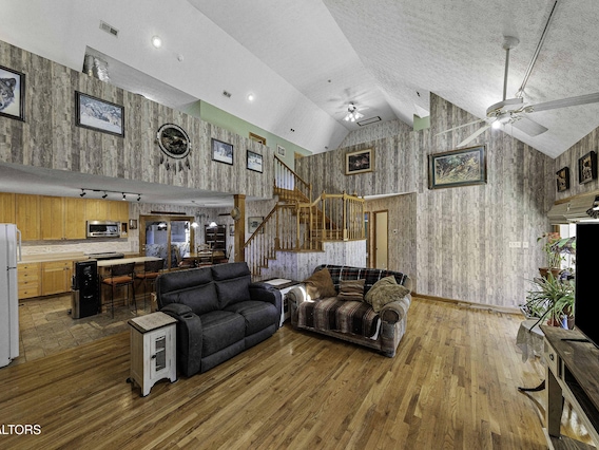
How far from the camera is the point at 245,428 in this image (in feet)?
6.41

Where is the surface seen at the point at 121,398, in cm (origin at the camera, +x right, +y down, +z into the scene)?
(-164, 159, 222)

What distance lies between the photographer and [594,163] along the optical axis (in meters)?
3.19

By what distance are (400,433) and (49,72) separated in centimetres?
506

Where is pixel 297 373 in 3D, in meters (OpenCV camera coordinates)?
(-0.03, 1.60, 2.72)

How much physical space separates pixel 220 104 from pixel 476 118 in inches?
218

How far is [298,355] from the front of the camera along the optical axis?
310cm

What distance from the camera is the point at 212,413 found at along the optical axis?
2087 mm

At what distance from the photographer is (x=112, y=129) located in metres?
3.33

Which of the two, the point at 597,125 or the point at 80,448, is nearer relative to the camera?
the point at 80,448

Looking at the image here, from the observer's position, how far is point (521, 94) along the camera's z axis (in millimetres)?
3186

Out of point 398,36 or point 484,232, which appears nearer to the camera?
point 398,36

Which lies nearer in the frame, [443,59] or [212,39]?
[443,59]

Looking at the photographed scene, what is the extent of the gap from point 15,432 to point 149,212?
6341mm

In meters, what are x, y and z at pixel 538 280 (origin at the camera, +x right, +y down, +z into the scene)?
(3.09, 0.72, 3.49)

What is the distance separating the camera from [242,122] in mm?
6754

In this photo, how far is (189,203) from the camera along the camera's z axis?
7.56 m

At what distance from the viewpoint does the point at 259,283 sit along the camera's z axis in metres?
3.97

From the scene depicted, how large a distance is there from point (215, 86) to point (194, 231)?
520 centimetres

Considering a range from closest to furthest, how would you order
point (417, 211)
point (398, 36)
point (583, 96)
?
point (583, 96) < point (398, 36) < point (417, 211)

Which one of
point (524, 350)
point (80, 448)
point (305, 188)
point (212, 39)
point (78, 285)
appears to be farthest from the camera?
point (305, 188)

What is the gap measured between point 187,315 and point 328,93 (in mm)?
6755

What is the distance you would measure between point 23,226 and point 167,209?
3299mm
